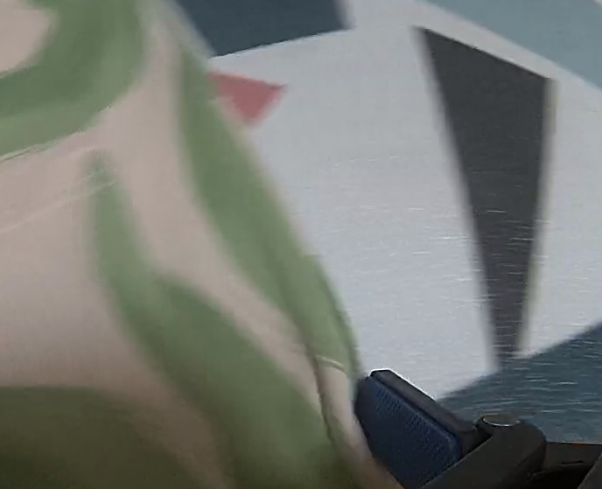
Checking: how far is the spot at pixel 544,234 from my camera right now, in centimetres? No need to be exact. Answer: About 20 centimetres
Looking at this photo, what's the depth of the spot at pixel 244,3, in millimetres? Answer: About 276 millimetres
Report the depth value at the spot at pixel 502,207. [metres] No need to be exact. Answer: About 0.21 metres
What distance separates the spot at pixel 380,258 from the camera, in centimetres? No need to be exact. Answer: About 19 centimetres
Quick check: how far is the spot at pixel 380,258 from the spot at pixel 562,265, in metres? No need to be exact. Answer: About 0.06 metres
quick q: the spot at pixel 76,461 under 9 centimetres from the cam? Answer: No
